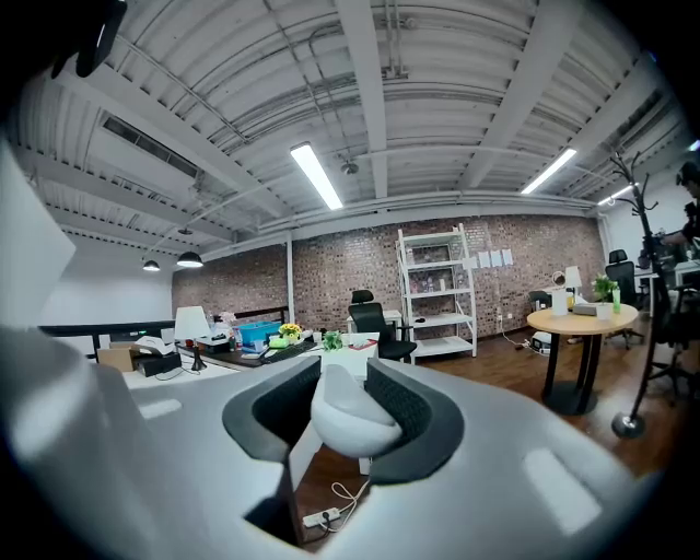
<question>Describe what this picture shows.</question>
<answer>A wide fisheye view past a gripper shows an office with a brick wall, a white shelving unit, cluttered desks, black office chairs and a small table with a plant on it.</answer>
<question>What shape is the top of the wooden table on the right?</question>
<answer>Round</answer>
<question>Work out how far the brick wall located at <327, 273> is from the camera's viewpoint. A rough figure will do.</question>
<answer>3.3 m.</answer>
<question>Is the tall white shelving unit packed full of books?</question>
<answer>No, its shelves are mostly empty.</answer>
